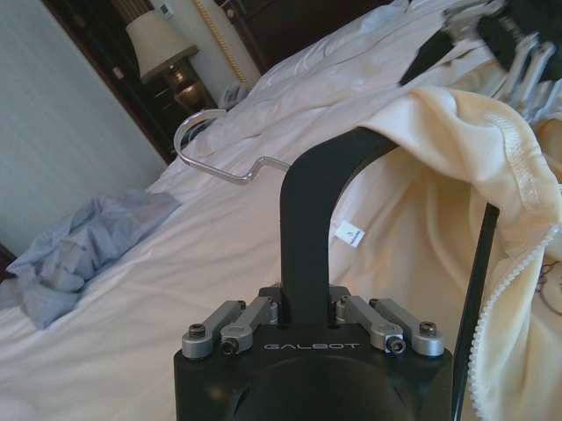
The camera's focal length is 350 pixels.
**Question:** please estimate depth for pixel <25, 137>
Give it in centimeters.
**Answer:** 272.7 centimeters

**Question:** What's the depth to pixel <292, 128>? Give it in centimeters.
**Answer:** 81.9 centimeters

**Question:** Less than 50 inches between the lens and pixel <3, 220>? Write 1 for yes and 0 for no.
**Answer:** 0

